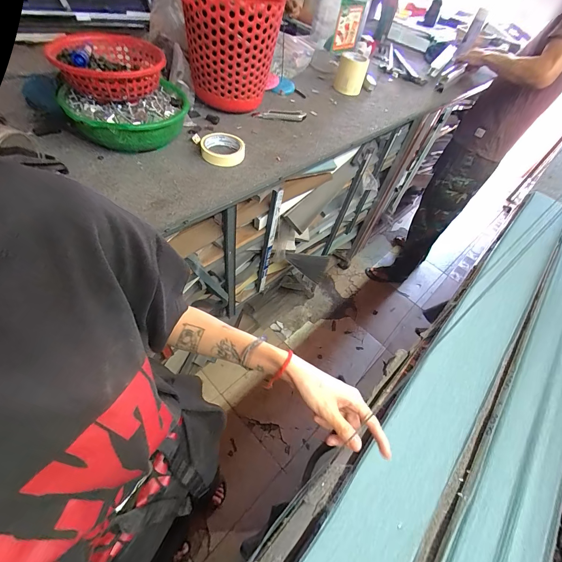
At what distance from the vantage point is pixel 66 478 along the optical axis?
0.196 m

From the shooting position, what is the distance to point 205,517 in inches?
40.53

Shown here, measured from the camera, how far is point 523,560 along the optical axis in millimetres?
354

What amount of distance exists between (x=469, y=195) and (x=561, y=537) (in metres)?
1.303

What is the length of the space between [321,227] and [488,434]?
0.880 metres

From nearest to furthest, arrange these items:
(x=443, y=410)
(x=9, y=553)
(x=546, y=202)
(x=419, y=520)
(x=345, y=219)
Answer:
(x=9, y=553) → (x=419, y=520) → (x=443, y=410) → (x=546, y=202) → (x=345, y=219)

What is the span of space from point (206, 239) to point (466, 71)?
1.211 metres

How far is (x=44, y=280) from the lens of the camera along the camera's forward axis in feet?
0.627

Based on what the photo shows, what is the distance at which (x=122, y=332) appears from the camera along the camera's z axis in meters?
0.231

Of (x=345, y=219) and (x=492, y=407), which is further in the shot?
(x=345, y=219)

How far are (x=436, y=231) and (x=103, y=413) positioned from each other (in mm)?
1694

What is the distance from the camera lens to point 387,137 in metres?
1.065

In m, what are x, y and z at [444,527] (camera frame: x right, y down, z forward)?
(0.217, 0.326, 0.381)

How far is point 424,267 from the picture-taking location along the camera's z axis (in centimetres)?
195.4

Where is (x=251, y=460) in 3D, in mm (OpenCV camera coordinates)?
(-112, 706, 1160)

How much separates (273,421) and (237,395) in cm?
19.2

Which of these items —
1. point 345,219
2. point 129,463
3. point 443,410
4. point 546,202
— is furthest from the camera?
point 345,219

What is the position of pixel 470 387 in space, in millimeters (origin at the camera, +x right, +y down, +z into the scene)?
(322, 181, 487)

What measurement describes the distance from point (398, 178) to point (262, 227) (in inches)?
32.08

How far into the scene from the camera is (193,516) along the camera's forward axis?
1.011 meters

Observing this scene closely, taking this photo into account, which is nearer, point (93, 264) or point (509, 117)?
point (93, 264)

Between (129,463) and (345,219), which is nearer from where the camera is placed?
(129,463)

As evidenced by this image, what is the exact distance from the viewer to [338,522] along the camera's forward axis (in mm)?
361
